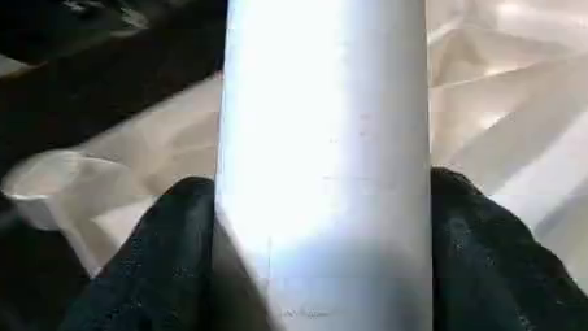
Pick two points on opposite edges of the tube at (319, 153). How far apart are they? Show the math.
True span: about 3.7 cm
Opposite edges: (218, 153), (427, 153)
Apparent span = 427 - 218 = 209 px
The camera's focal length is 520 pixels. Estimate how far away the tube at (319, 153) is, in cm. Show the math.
Distance = focal length * true span / apparent span = 520 * 3.7 / 209 = 9.2 cm
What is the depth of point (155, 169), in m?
0.37
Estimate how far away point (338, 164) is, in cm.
8.3
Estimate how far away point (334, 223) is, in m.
0.08
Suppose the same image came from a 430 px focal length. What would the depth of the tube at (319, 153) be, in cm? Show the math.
Distance = focal length * true span / apparent span = 430 * 3.7 / 209 = 7.6 cm
